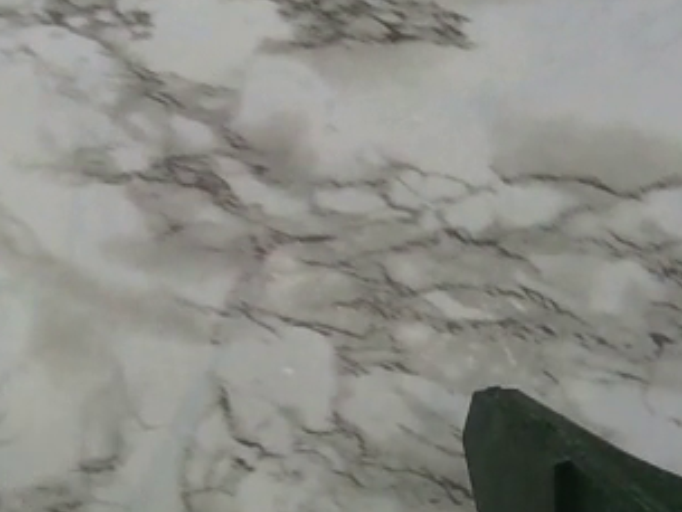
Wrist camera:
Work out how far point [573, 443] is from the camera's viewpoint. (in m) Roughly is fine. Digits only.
0.11
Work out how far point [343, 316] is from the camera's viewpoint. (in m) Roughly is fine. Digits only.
0.27
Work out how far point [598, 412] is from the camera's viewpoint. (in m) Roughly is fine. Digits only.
0.24
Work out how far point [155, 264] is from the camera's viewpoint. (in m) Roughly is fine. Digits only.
0.30
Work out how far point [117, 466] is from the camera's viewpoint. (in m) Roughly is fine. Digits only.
0.28
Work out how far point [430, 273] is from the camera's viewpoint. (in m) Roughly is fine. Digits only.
0.26
